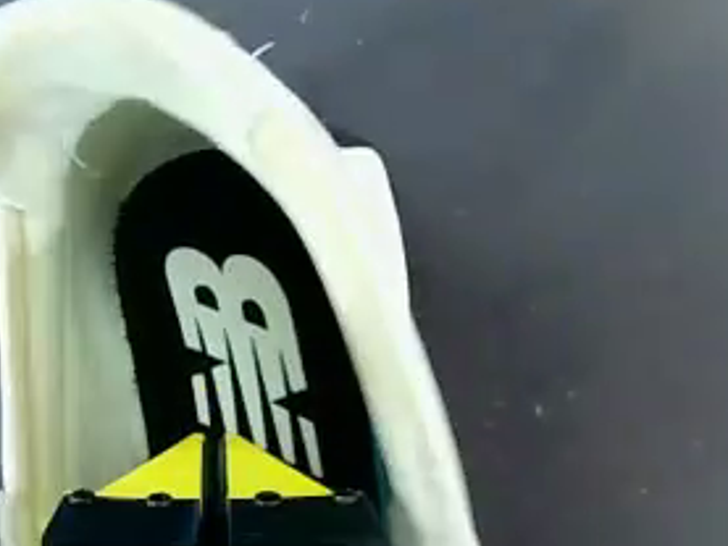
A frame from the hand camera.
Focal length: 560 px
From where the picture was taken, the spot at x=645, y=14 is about 20.4 cm away.
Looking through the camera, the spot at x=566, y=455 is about 17.5 cm away.
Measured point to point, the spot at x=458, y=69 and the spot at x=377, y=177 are 5.5 cm apart.
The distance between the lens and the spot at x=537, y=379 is 17.8 cm.
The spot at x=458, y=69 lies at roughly 19.4 cm from the camera.
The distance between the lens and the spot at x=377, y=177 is 18.1 cm.
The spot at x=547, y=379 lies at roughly 17.8 cm from the camera.
